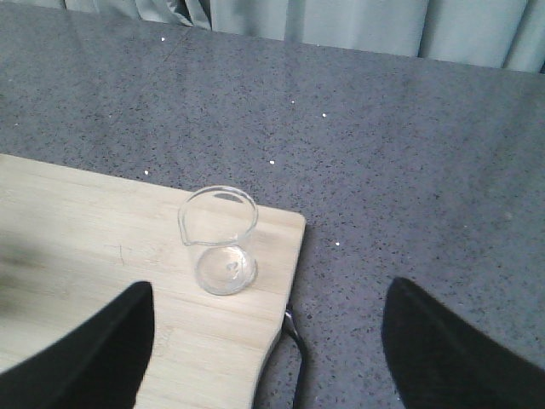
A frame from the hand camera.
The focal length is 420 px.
- distance from camera to the surface at (250,290): 288mm.
- the surface at (52,76) distance to camera: 504mm.
- the surface at (189,126) range from camera: 446mm.
- the surface at (10,61) or the surface at (52,288) in front: The surface at (52,288).
